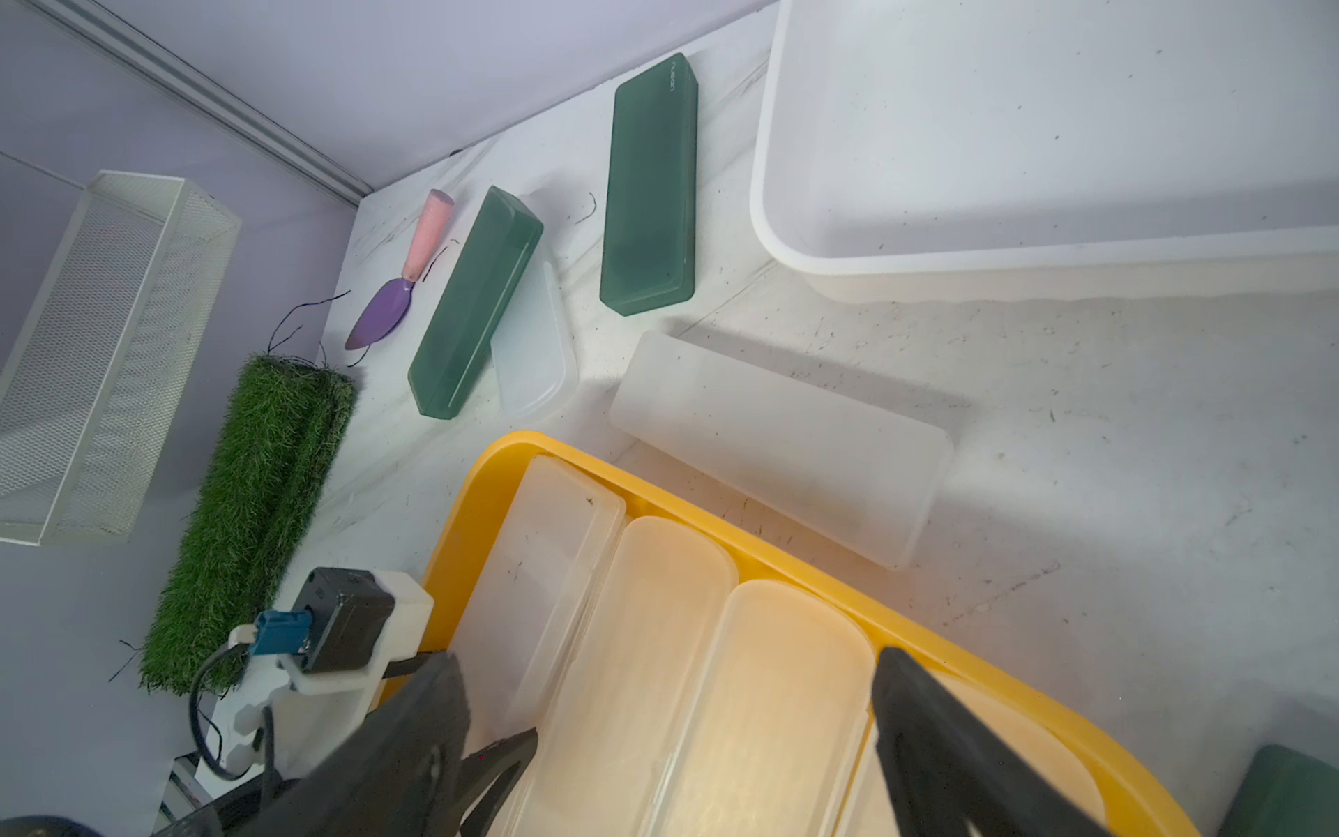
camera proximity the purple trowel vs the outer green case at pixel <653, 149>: the outer green case
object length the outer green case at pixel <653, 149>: 19.9 centimetres
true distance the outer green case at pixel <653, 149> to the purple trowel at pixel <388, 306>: 37.7 centimetres
